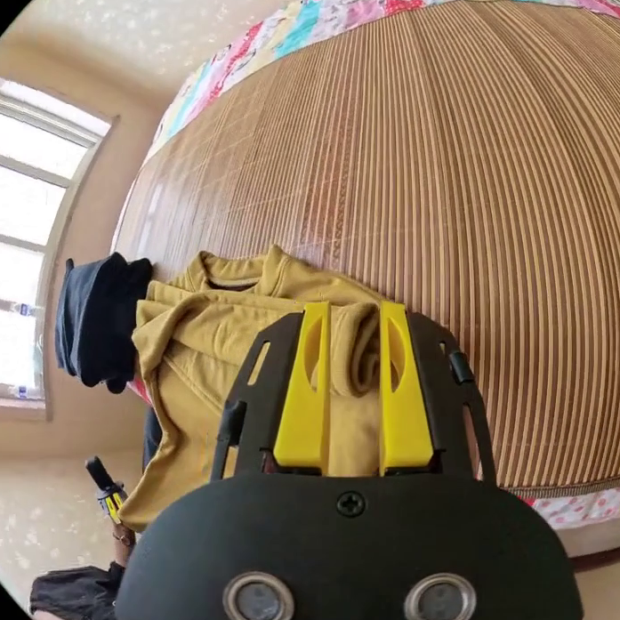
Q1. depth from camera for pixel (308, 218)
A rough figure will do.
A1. In this image, the depth of pixel (308, 218) is roughly 0.31 metres.

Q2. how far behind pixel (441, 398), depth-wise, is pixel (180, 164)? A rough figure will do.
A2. The front-to-back separation from pixel (441, 398) back to pixel (180, 164) is 0.58 metres.

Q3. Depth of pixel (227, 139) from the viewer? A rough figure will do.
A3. Looking through the camera, pixel (227, 139) is about 0.50 metres away.

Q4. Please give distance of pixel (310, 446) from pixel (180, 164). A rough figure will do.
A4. The actual distance between pixel (310, 446) and pixel (180, 164) is close to 0.87 metres.

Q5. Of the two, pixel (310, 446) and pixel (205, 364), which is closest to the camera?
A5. Between pixel (310, 446) and pixel (205, 364), the one closer to the camera is pixel (310, 446).

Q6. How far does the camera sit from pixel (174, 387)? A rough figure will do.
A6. Seen from the camera, pixel (174, 387) lies at a depth of 0.40 metres.

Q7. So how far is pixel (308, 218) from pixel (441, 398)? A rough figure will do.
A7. The vector from pixel (308, 218) to pixel (441, 398) has a length of 0.28 metres.

